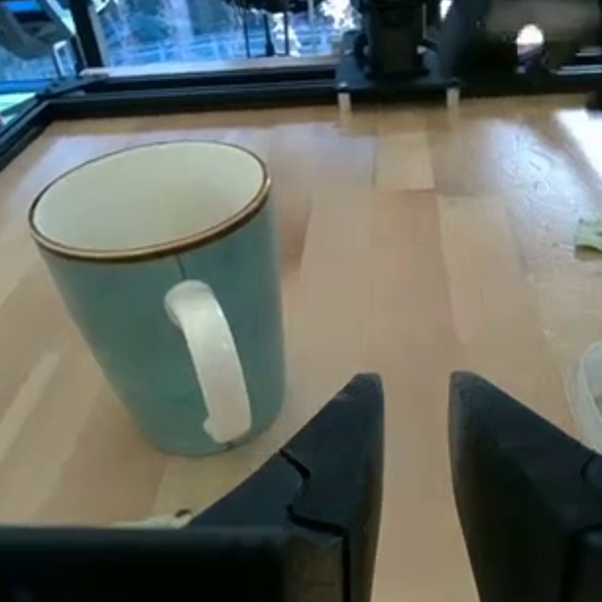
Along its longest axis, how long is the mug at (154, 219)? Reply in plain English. At its longest, the mug at (154, 219) measures roughly 140 mm.
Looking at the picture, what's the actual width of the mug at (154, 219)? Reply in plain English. The real-world width of the mug at (154, 219) is close to 81 mm.
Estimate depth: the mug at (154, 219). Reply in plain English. The mug at (154, 219) appears at a camera distance of 258 mm.
